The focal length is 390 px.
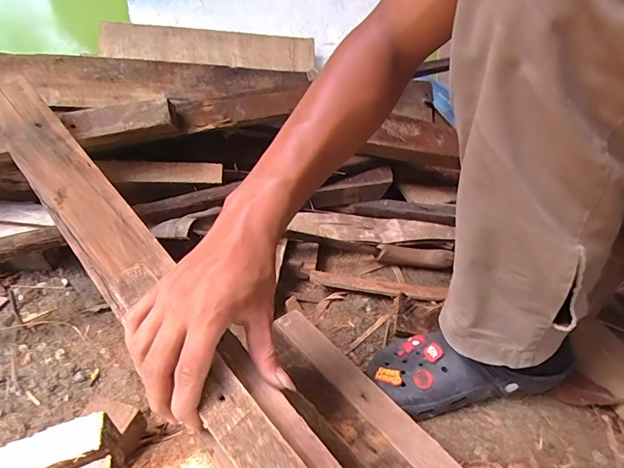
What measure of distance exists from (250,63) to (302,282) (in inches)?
19.05

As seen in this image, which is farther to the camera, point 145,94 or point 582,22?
point 145,94

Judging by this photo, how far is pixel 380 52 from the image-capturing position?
354 mm

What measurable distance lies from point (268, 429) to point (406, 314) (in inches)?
13.72

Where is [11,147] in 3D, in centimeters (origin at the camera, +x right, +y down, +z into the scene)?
(-34.4, -9.9, 45.9)

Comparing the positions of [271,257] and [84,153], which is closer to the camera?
[271,257]

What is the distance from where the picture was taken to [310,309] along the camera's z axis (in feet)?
2.033

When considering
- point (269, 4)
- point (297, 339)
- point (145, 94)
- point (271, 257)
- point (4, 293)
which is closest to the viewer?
point (271, 257)

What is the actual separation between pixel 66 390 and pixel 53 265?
0.234 m

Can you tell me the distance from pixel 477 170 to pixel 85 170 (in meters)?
0.398

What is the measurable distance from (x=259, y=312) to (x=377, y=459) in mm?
195

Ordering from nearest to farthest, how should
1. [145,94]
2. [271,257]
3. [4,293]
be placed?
[271,257] → [4,293] → [145,94]

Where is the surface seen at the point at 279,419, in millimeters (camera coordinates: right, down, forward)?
(-23, 135, 292)

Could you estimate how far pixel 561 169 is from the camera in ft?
0.800

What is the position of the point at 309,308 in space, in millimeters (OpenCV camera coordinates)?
(-3, 117, 620)

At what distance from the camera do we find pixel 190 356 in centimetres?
26.8

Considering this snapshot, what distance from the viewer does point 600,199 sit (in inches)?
10.27

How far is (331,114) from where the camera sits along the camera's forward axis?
34.9cm

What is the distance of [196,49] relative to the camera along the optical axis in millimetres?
789

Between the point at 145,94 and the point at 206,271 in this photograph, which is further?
the point at 145,94

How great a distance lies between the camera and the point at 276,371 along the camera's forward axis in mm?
303

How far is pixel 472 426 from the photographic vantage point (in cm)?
45.7

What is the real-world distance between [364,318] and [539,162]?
404 mm
